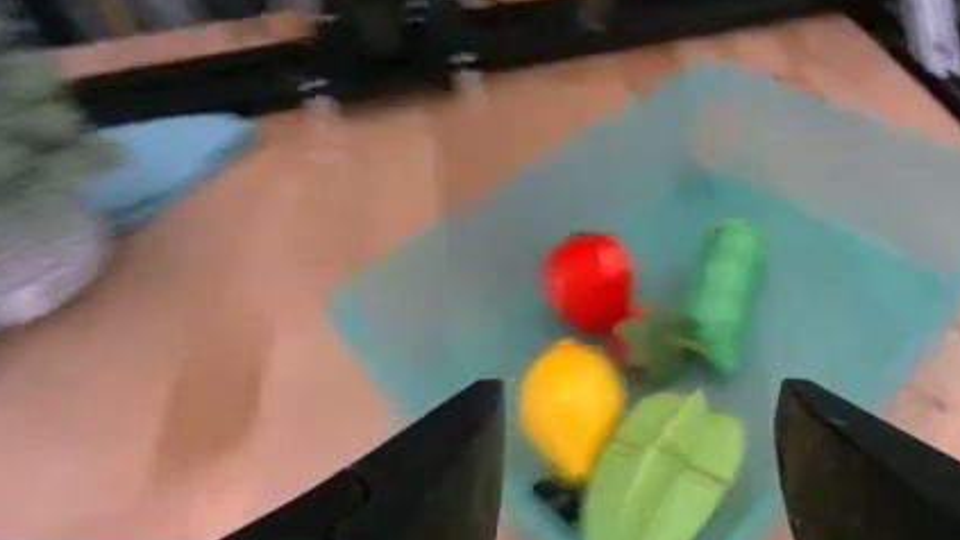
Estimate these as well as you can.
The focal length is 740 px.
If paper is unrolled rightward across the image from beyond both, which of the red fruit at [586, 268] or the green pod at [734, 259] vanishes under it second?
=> The green pod.
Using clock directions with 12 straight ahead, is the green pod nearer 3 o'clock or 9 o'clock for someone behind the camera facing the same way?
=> 3 o'clock.
